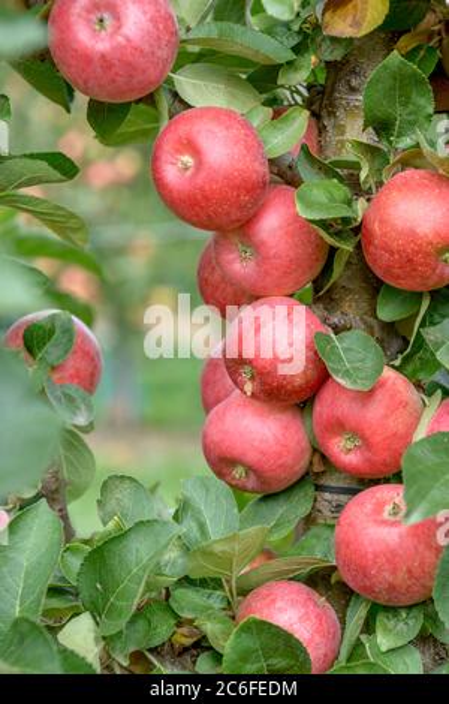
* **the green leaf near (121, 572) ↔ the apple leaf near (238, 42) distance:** 35cm
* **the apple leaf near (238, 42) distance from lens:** 112cm
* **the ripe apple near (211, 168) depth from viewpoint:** 109cm
